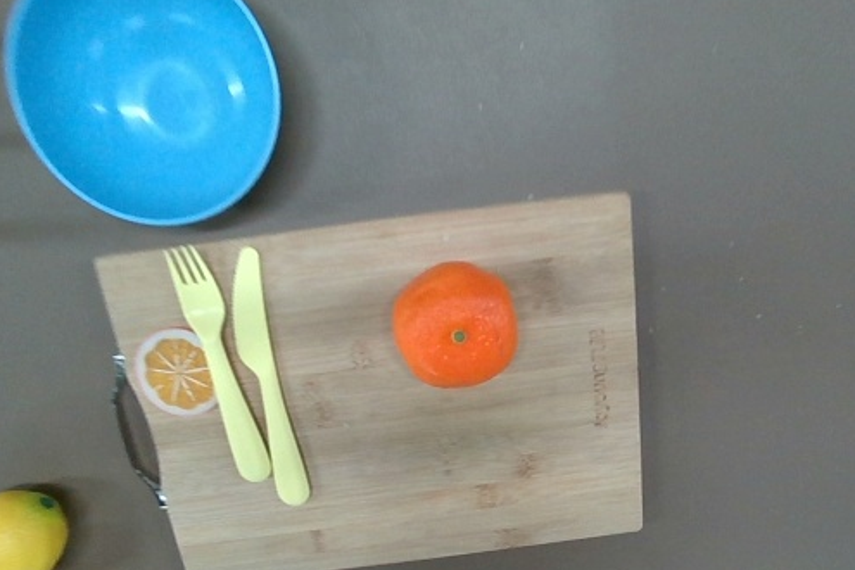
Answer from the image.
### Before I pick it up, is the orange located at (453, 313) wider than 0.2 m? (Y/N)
N.

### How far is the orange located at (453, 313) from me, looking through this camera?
The orange located at (453, 313) sits 0.368 m from the camera.

